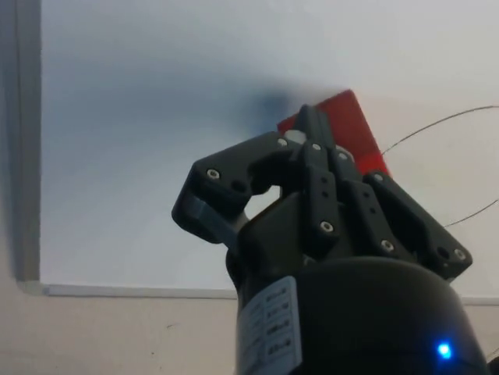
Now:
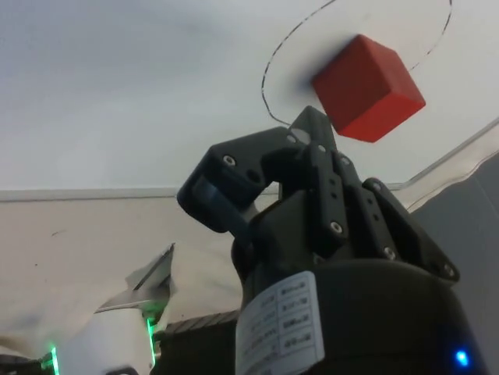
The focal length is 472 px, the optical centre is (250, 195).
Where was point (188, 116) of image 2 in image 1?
hidden
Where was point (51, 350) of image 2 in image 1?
out of view
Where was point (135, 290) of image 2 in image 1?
out of view
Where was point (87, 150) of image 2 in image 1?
[196, 255]
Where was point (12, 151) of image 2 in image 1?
[136, 254]
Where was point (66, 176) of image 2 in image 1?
[179, 276]
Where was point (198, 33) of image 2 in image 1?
hidden
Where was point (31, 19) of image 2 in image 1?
[153, 157]
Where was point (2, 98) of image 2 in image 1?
[130, 214]
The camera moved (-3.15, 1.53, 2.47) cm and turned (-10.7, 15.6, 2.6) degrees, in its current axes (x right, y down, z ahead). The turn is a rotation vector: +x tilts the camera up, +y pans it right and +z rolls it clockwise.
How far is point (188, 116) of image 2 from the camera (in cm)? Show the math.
In image 1: hidden, so can't triangulate
Estimated depth ≈ 35.1 cm
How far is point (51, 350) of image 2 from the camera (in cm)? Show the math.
In image 1: out of view, so can't triangulate
Estimated depth ≈ 69.3 cm
